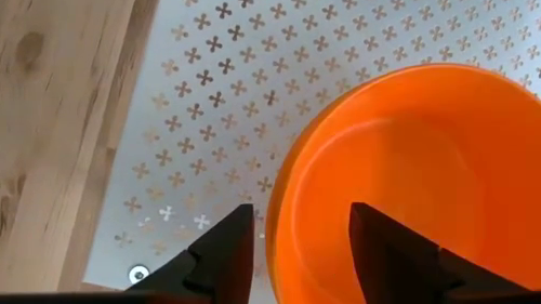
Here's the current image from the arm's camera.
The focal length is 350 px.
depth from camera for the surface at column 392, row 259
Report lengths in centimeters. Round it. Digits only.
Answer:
7
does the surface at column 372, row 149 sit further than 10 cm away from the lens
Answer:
Yes
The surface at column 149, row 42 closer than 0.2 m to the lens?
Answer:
Yes
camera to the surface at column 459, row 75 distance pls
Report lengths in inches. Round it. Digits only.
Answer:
5
